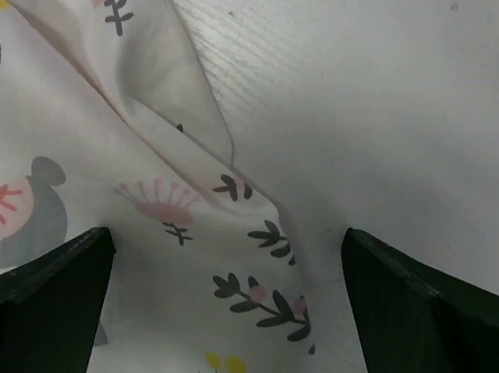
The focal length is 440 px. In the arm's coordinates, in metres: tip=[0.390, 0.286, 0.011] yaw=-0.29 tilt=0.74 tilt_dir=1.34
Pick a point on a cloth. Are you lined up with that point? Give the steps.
Cloth: at (45, 111)
Spot straight below the gripper: (224, 237)
Offset right in the picture ≈ -0.055 m
Offset up in the picture ≈ 0.043 m
Picture right, in the arm's axes = (cos(yaw), sin(yaw)) = (cos(-0.29), sin(-0.29)) = (0.958, -0.286)
Picture up, in the arm's axes = (-sin(yaw), cos(yaw)) = (0.286, 0.958)
Move = offset right × picture right + offset up × picture up = -0.055 × (0.958, -0.286) + 0.043 × (0.286, 0.958) = (-0.040, 0.057) m
Goal = tip + move = (0.390, 0.286) + (-0.040, 0.057) = (0.350, 0.343) m
Length of the move = √((-0.040)² + 0.057²) = 0.070 m
Lined up (within 0.02 m)? 0.070 ≥ 0.02, so no
